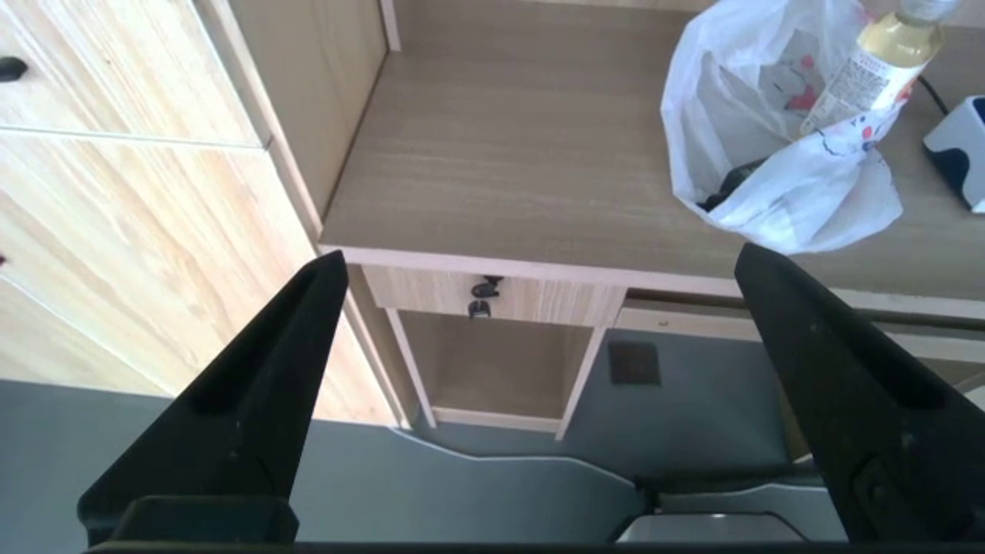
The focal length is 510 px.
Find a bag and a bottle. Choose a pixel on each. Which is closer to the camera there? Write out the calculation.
Bag: pixel (761, 53), depth: about 64.1 cm
Bottle: pixel (901, 40), depth: about 47.1 cm
Depths: 47.1 < 64.1
Closer to the camera: bottle
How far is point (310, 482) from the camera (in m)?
1.08
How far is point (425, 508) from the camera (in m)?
1.05
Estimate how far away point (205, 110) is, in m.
0.39
